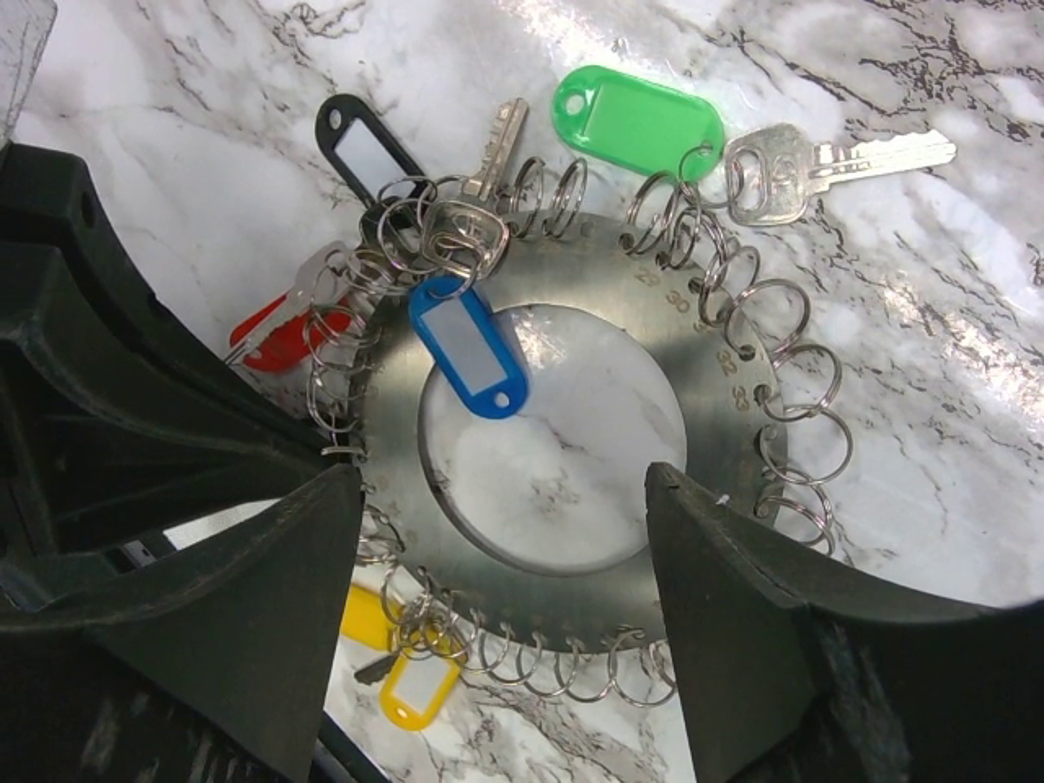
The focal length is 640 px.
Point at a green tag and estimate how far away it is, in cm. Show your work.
Position in the image: (637, 123)
Edges: (553, 98), (721, 151)
Apparent span = sqrt((721 - 553)^2 + (151 - 98)^2) = 176 px
True span ≈ 4.9 cm
Distance from the camera = focal length * true span / apparent span = 640 * 4.9 / 176 = 17.8 cm
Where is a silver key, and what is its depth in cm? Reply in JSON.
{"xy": [795, 170], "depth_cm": 16.5}
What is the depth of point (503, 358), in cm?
19.7
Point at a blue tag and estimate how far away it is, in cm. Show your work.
Position in the image: (473, 354)
Edges: (427, 281), (511, 415)
Apparent span = sqrt((511 - 427)^2 + (415 - 281)^2) = 158 px
True span ≈ 4.9 cm
Distance from the camera = focal length * true span / apparent span = 640 * 4.9 / 158 = 19.8 cm
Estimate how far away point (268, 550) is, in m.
0.096
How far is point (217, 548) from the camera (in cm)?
9.6
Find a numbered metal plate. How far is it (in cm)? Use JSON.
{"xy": [581, 269], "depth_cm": 18.8}
